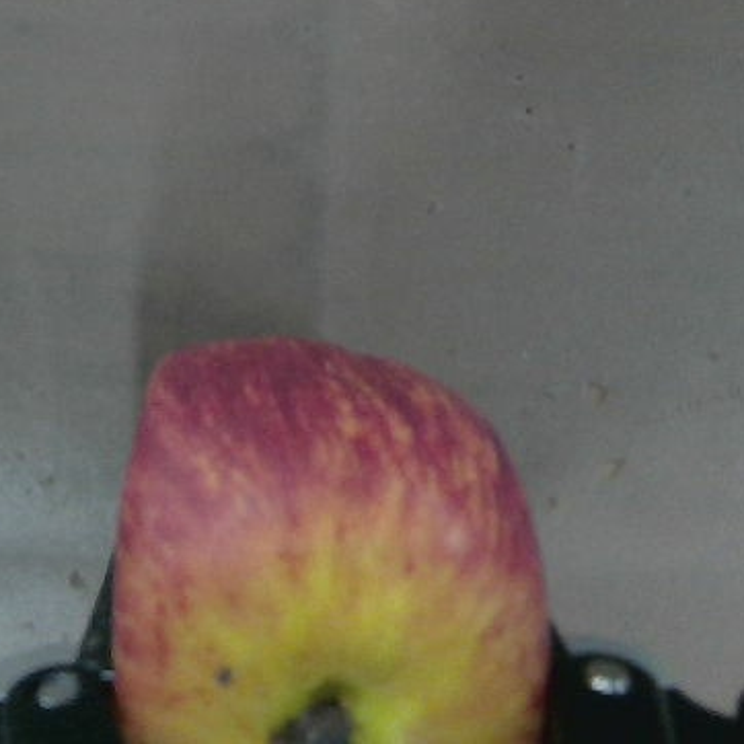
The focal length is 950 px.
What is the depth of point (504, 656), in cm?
11.5
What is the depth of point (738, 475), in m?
0.169
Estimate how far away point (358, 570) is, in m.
0.113
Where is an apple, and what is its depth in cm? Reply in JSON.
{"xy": [327, 560], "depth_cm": 11.3}
